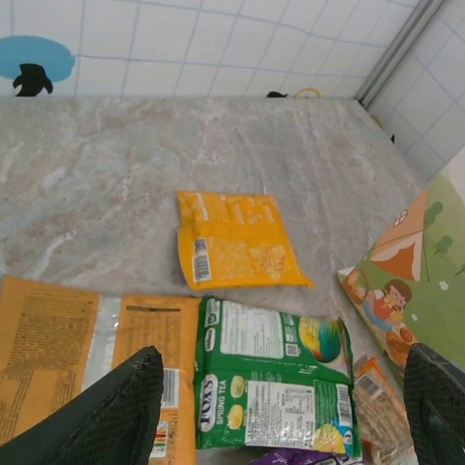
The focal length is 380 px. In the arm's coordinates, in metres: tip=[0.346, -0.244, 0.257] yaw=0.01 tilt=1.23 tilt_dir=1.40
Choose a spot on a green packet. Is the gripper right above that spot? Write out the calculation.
Green packet: pixel (274, 375)
Going straight down, the gripper lands: below the picture
Offset right in the picture ≈ 0.097 m
Offset up in the picture ≈ 0.084 m
Picture right, in the arm's axes = (cos(yaw), sin(yaw)) = (cos(0.01), sin(0.01)) = (1.000, 0.010)
Picture up, in the arm's axes = (-sin(yaw), cos(yaw)) = (-0.010, 1.000)
Move = offset right × picture right + offset up × picture up = 0.097 × (1.000, 0.010) + 0.084 × (-0.010, 1.000) = (0.096, 0.085) m
Target = tip + move = (0.346, -0.244) + (0.096, 0.085) = (0.442, -0.159) m
Distance to move = √(0.096² + 0.085²) = 0.128 m
Lined up (within 0.02 m)? 0.128 ≥ 0.02, so no
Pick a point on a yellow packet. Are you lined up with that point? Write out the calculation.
Yellow packet: pixel (233, 239)
Going straight down, the gripper lands: below the picture
Offset right in the picture ≈ 0.049 m
Offset up in the picture ≈ 0.223 m
Picture right, in the arm's axes = (cos(yaw), sin(yaw)) = (cos(0.01), sin(0.01)) = (1.000, 0.010)
Picture up, in the arm's axes = (-sin(yaw), cos(yaw)) = (-0.010, 1.000)
Move = offset right × picture right + offset up × picture up = 0.049 × (1.000, 0.010) + 0.223 × (-0.010, 1.000) = (0.047, 0.223) m
Target = tip + move = (0.346, -0.244) + (0.047, 0.223) = (0.393, -0.021) m
Distance to move = √(0.047² + 0.223²) = 0.228 m
Lined up (within 0.02 m)? 0.228 ≥ 0.02, so no
